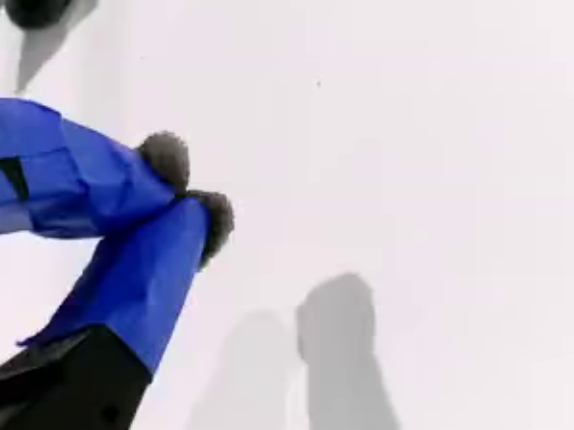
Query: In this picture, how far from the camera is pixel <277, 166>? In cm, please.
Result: around 17.9 centimeters
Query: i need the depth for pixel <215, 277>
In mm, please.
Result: around 188 millimeters
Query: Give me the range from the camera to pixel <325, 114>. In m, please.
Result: around 0.170 meters
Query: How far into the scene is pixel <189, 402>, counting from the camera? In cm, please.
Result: around 18.6 centimeters
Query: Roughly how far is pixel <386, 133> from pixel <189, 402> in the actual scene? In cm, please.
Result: around 7.3 centimeters
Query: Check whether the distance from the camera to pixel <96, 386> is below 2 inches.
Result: no
